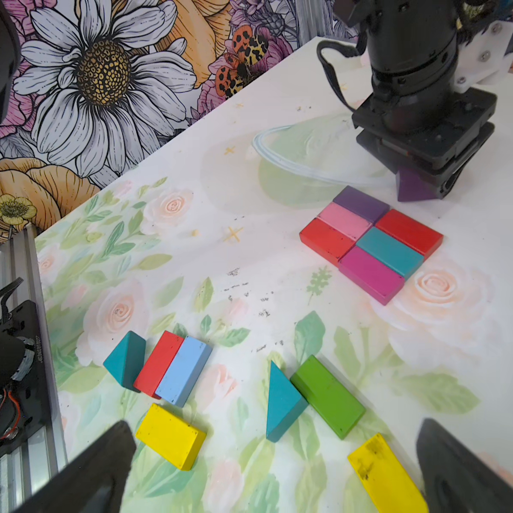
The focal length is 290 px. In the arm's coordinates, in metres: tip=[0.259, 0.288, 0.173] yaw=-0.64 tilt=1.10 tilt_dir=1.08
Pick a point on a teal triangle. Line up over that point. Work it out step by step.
Teal triangle: pixel (284, 404)
Going straight down, the gripper lands at: (335, 463)
Gap right in the image ≈ -0.033 m
Gap up in the image ≈ 0.036 m
Image right, in the arm's axes = (cos(yaw), sin(yaw)) = (cos(-0.64), sin(-0.64)) = (0.802, -0.597)
Image up, in the arm's axes = (-sin(yaw), cos(yaw)) = (0.597, 0.802)
Move = gap right × image right + gap up × image up = -0.033 × (0.802, -0.597) + 0.036 × (0.597, 0.802) = (-0.005, 0.049) m
New position = tip + move = (0.259, 0.288) + (-0.005, 0.049) = (0.254, 0.337) m
Length of the move = √((-0.005)² + 0.049²) = 0.049 m
Already lined up (within 0.02 m)? 0.049 ≥ 0.02, so no
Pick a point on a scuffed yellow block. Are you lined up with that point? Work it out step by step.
Scuffed yellow block: pixel (386, 480)
Going straight down, the gripper lands at: (335, 463)
Gap right in the image ≈ 0.035 m
Gap up in the image ≈ -0.010 m
Image right, in the arm's axes = (cos(yaw), sin(yaw)) = (cos(-0.64), sin(-0.64)) = (0.802, -0.597)
Image up, in the arm's axes = (-sin(yaw), cos(yaw)) = (0.597, 0.802)
Move = gap right × image right + gap up × image up = 0.035 × (0.802, -0.597) + (-0.010) × (0.597, 0.802) = (0.022, -0.029) m
New position = tip + move = (0.259, 0.288) + (0.022, -0.029) = (0.281, 0.259) m
Length of the move = √(0.022² + (-0.029)²) = 0.036 m
Lined up (within 0.02 m)? 0.036 ≥ 0.02, so no
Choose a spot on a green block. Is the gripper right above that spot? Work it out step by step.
Green block: pixel (328, 396)
Going straight down, the gripper lands at: (335, 463)
Gap right in the image ≈ 0.000 m
Gap up in the image ≈ 0.042 m
Image right, in the arm's axes = (cos(yaw), sin(yaw)) = (cos(-0.64), sin(-0.64)) = (0.802, -0.597)
Image up, in the arm's axes = (-sin(yaw), cos(yaw)) = (0.597, 0.802)
Move = gap right × image right + gap up × image up = 0.000 × (0.802, -0.597) + 0.042 × (0.597, 0.802) = (0.025, 0.034) m
New position = tip + move = (0.259, 0.288) + (0.025, 0.034) = (0.284, 0.322) m
Length of the move = √(0.025² + 0.034²) = 0.042 m
Lined up (within 0.02 m)? 0.042 ≥ 0.02, so no
